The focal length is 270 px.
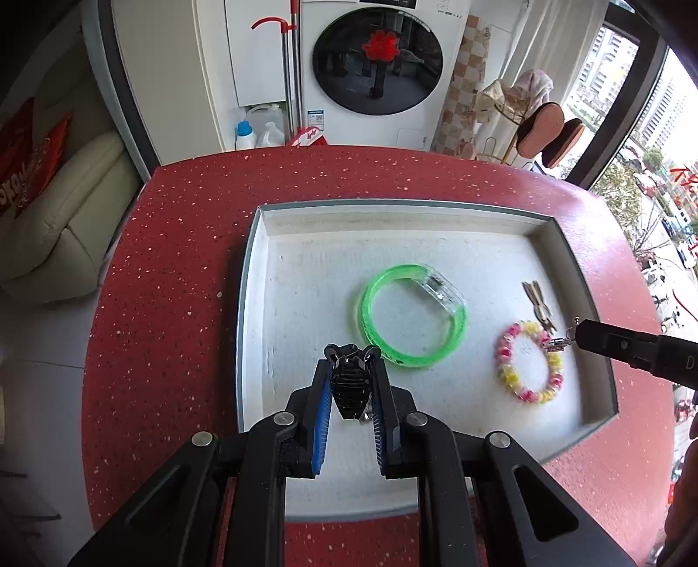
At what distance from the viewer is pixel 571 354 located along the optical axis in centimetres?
18.1

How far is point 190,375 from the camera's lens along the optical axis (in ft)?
0.535

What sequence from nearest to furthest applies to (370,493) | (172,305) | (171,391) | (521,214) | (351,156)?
(370,493) → (171,391) → (172,305) → (521,214) → (351,156)

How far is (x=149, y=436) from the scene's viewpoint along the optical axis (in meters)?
0.139

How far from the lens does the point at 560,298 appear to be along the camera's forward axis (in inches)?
8.15

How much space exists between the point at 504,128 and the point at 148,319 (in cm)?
131.6

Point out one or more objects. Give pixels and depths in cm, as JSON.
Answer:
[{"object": "white tray", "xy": [261, 305], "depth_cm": 18.4}]

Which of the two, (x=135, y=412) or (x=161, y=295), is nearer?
(x=135, y=412)

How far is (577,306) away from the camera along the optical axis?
0.189 m

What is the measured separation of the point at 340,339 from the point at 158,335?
0.147 meters

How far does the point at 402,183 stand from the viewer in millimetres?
261

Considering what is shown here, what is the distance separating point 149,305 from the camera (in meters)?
0.184

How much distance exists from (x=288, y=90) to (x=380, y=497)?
95.6 centimetres

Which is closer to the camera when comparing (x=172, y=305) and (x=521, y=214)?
(x=172, y=305)

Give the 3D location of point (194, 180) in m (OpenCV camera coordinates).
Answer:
(-0.183, -0.137, 0.252)

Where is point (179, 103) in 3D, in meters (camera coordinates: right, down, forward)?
(-0.513, -0.581, 0.517)

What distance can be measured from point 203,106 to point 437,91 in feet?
2.909

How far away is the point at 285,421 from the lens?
2.95 inches
